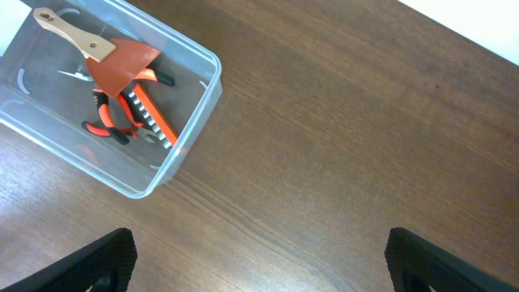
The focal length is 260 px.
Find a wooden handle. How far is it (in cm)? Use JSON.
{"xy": [92, 45], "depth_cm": 37.3}
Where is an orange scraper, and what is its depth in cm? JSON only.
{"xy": [119, 57], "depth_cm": 37.2}
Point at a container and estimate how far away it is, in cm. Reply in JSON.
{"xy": [47, 104], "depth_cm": 39.3}
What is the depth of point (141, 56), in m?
0.376
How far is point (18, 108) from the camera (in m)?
0.393
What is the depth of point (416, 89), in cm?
39.6
